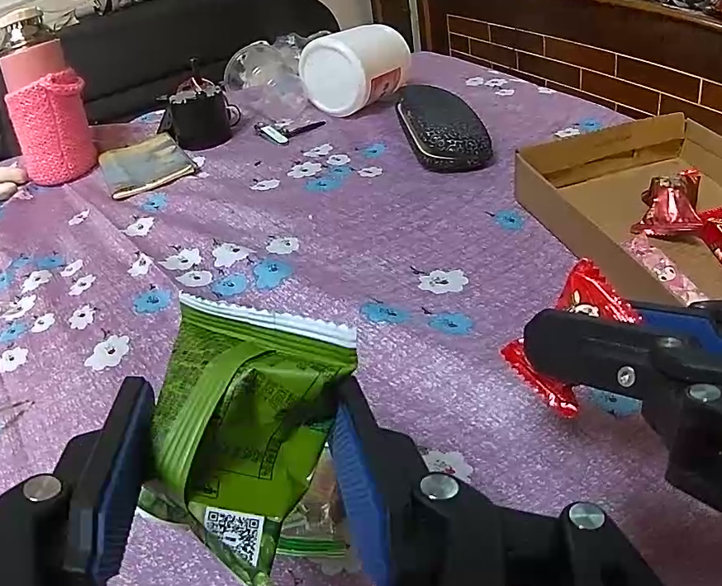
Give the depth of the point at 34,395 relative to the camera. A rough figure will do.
224 mm
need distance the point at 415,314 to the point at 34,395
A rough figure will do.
208 mm
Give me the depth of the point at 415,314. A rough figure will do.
267 mm
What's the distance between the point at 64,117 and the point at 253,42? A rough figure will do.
1121 mm
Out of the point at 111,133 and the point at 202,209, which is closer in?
The point at 202,209
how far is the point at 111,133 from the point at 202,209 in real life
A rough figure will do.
244 mm
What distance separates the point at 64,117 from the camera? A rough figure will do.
415 mm
